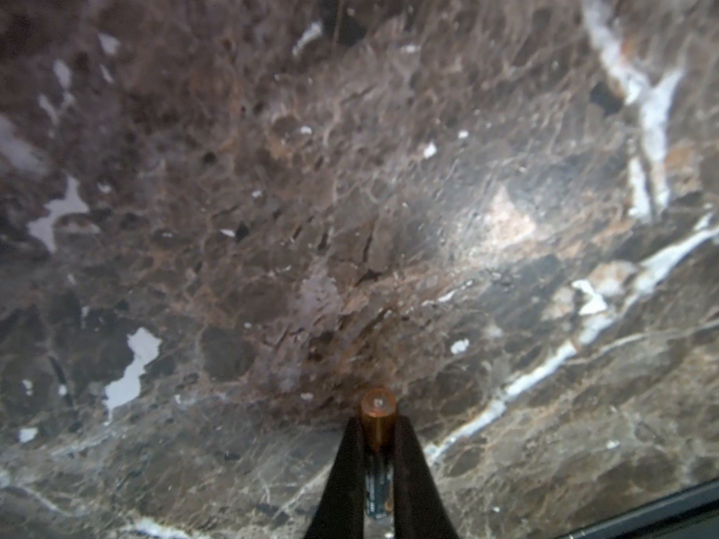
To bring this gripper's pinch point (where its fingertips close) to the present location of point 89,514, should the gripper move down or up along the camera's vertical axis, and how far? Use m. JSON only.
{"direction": "down", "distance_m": 0.033}

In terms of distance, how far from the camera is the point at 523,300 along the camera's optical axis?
8.3 centimetres

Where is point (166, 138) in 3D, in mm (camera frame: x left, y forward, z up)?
(44, 71, 28)

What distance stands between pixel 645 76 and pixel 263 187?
9.1 centimetres

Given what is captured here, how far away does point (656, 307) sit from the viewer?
0.273 ft

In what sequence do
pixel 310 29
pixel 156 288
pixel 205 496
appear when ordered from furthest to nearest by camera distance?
1. pixel 205 496
2. pixel 156 288
3. pixel 310 29

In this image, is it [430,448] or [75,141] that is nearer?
[75,141]

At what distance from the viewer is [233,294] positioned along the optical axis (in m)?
0.084

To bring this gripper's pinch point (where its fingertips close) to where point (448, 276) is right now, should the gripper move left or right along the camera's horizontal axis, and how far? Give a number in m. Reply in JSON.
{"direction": "right", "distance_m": 0.019}

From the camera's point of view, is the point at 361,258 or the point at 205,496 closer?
the point at 361,258

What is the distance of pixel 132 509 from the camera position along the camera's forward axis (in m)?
0.114

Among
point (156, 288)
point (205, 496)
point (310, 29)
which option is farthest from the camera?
point (205, 496)

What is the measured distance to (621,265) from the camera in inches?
3.11

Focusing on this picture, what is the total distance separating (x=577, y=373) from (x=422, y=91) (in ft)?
0.297

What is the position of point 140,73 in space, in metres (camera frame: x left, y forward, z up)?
(0.046, 0.066, 0.039)

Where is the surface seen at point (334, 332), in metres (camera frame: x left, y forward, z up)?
(0.007, 0.088, -0.017)

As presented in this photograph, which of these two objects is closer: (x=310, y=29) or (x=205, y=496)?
(x=310, y=29)

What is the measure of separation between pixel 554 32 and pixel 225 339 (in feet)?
0.351

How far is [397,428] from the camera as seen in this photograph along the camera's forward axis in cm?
8.6

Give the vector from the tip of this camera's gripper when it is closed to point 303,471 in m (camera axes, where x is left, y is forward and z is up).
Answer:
(0.024, 0.012, -0.017)

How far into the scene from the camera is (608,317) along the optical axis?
0.278 ft

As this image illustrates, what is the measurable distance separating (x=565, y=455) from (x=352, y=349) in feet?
0.281

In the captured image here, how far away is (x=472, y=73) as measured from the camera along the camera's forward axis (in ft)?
0.210

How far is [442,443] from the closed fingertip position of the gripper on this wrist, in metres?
0.025

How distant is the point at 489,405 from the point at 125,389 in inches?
4.39

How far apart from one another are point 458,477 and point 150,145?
0.132 metres

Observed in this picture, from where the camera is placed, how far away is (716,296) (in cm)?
8.2
